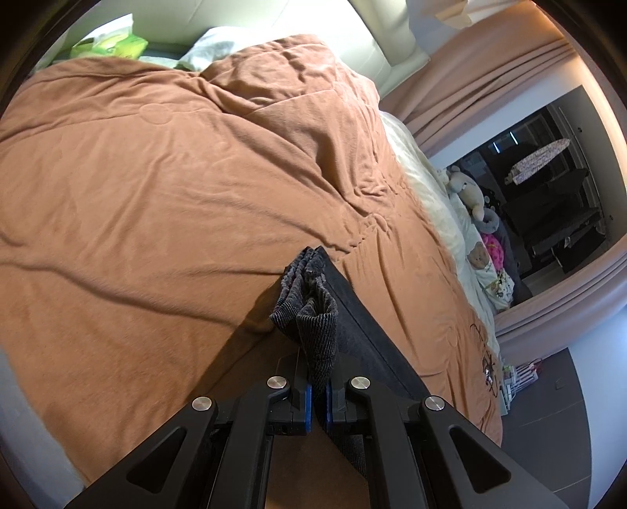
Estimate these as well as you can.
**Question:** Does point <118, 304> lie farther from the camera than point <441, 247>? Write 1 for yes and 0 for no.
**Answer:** 0

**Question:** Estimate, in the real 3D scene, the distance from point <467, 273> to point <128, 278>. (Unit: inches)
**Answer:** About 54.6 inches.

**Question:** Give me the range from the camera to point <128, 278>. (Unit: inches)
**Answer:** About 5.6 inches.

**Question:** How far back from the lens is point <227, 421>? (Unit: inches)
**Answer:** About 2.4 inches.

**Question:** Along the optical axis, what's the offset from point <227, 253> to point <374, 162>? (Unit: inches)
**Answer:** About 12.5 inches.

